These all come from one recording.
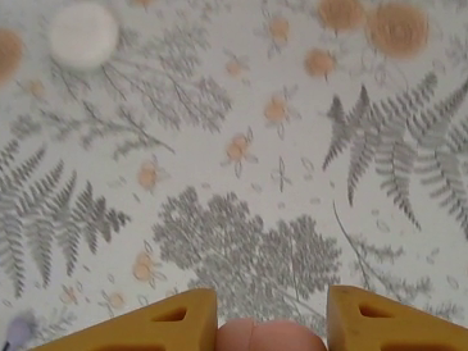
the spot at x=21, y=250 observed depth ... 352 mm
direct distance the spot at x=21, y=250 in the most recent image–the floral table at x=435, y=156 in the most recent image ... 277 mm
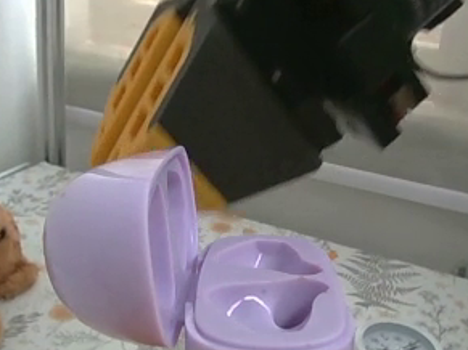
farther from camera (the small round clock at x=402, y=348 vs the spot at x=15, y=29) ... the spot at x=15, y=29
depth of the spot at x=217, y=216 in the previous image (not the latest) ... 329 mm
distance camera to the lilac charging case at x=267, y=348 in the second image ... 66 mm
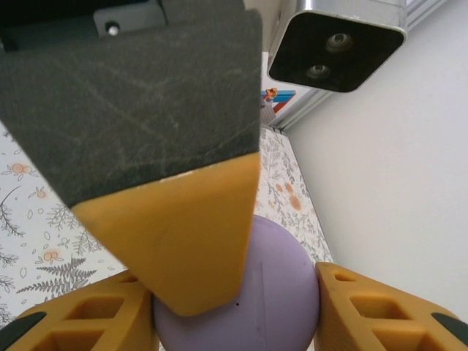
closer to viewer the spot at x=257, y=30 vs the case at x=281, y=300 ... the spot at x=257, y=30
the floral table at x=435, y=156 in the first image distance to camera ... 308 mm
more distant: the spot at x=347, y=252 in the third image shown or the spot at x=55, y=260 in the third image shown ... the spot at x=347, y=252 in the third image shown
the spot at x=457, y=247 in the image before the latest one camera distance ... 871 mm
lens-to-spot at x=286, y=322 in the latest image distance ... 75 mm
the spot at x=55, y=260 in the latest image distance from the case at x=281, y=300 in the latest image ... 340 mm
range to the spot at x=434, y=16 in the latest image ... 658 mm
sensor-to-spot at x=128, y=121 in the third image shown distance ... 44 mm
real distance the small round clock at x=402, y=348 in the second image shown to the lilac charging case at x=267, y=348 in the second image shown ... 531 mm
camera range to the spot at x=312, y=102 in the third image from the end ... 327 mm
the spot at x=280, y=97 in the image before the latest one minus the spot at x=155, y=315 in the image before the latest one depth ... 119 mm
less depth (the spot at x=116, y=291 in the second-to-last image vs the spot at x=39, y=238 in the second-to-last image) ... the spot at x=116, y=291 in the second-to-last image
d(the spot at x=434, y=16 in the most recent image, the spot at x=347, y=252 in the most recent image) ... 588 mm
